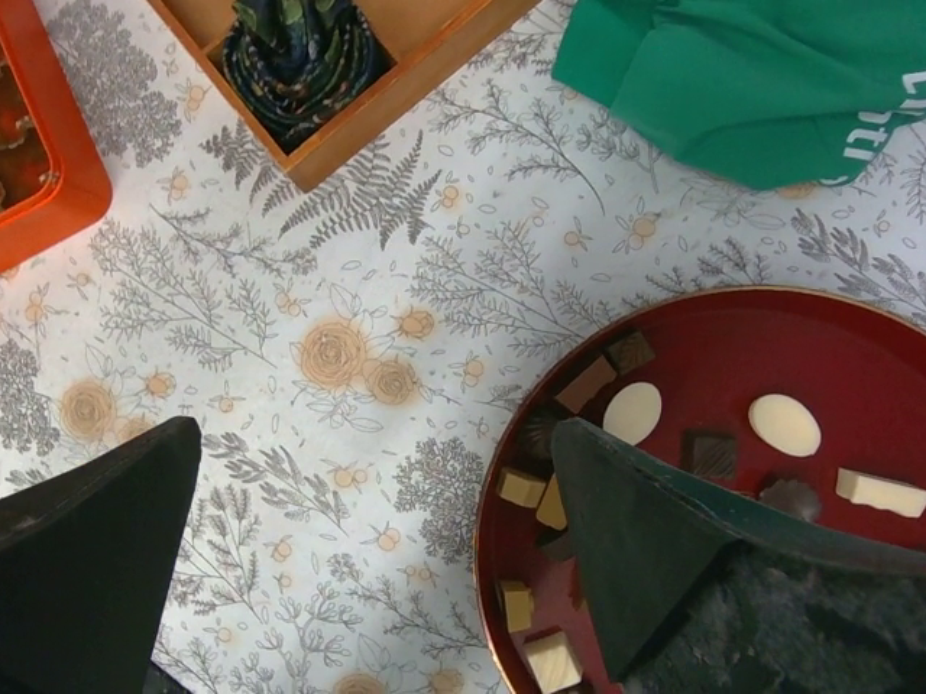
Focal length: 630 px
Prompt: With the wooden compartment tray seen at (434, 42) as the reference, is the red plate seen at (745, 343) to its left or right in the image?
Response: right

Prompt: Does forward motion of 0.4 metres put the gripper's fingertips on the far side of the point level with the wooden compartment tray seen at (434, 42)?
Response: yes

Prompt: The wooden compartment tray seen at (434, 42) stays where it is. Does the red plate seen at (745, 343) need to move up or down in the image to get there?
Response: up

